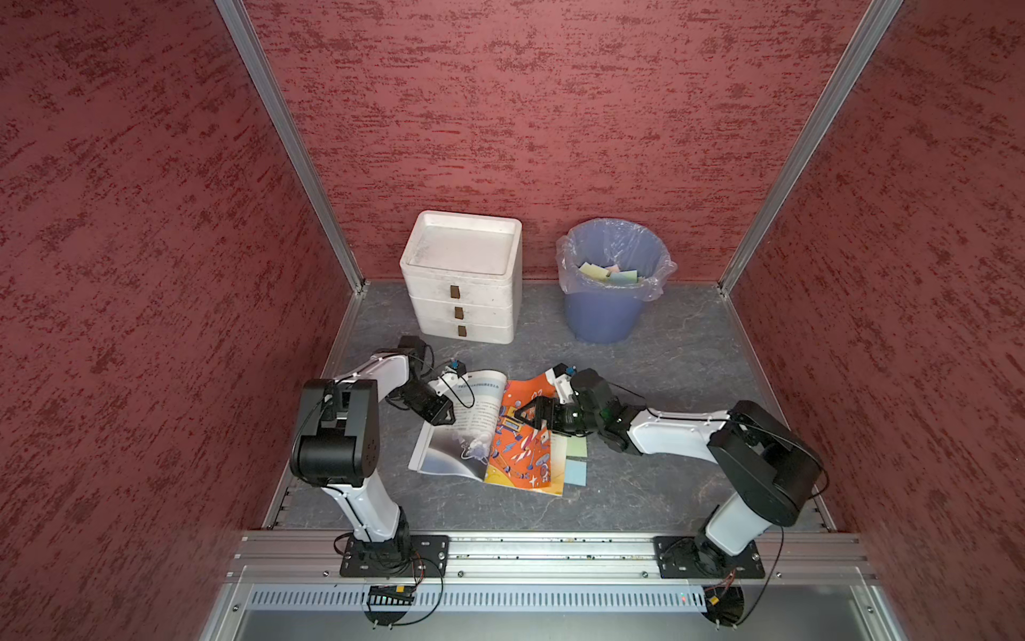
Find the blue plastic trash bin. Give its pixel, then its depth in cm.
(608, 287), 84.5 cm
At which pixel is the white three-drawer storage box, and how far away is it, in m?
(465, 281), 0.908 m
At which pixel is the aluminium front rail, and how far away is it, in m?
(488, 559), 0.766 m
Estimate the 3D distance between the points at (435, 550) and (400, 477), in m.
0.169
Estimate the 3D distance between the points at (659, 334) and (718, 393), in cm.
22.0
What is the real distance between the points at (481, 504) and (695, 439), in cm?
49.0
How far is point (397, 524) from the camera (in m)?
0.657
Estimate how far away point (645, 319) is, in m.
1.147
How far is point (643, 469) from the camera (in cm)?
86.7
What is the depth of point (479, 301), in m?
0.953
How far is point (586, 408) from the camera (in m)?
0.727
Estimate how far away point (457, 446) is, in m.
0.882
